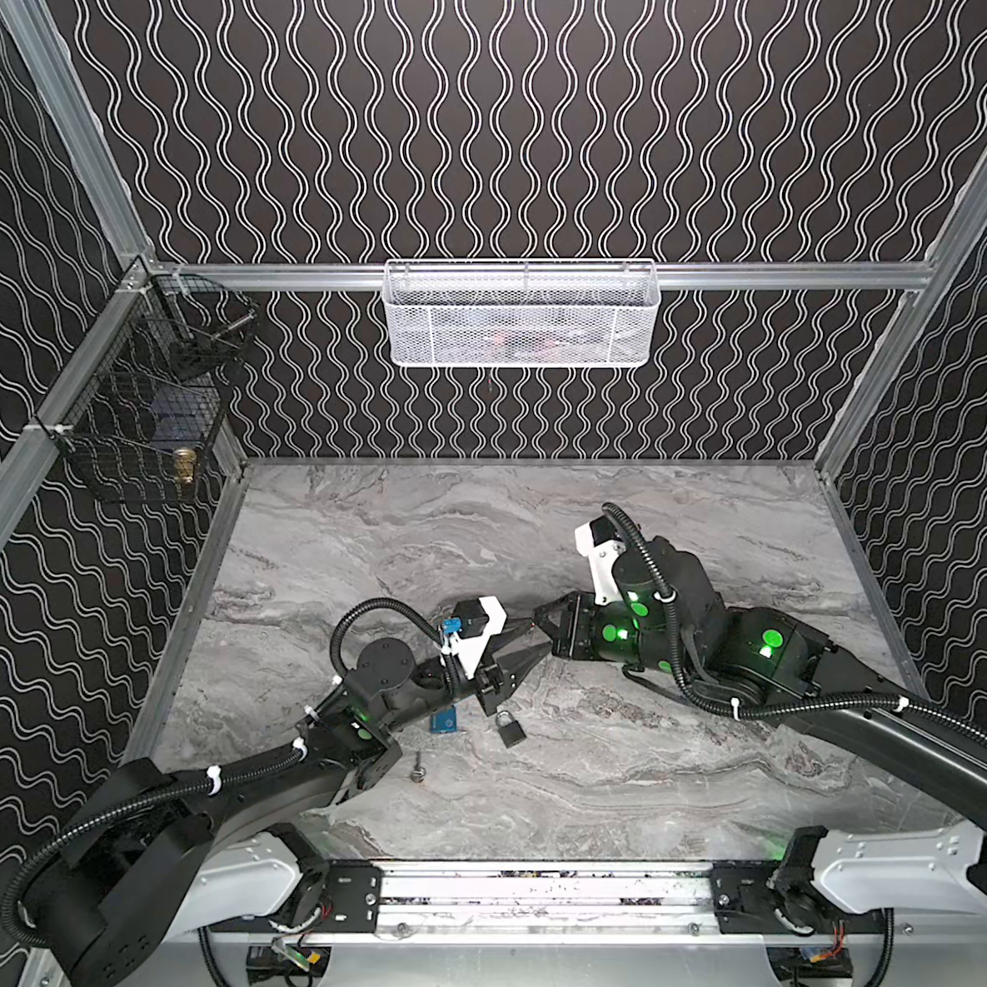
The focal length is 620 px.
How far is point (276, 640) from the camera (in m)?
0.981
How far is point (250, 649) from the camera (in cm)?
97.2
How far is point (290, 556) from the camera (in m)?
1.083
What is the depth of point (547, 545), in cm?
110.0
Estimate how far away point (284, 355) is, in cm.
108.0
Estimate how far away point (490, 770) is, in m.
0.858
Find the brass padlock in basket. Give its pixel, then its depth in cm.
(184, 456), 82.4 cm
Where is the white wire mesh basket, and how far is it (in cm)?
(573, 320), 96.2 cm
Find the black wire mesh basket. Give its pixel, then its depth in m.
(142, 405), 0.956 m
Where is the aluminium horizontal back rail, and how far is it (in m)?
(157, 274), 0.922 m
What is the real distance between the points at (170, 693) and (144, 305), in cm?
57.4
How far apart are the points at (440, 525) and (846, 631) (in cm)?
69.8
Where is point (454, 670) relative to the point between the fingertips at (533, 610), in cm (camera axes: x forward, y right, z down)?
-1.0, -8.7, 6.5
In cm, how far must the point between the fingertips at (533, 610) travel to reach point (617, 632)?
13.5
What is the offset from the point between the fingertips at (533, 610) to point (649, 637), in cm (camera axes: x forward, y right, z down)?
-16.6, 8.8, 0.1
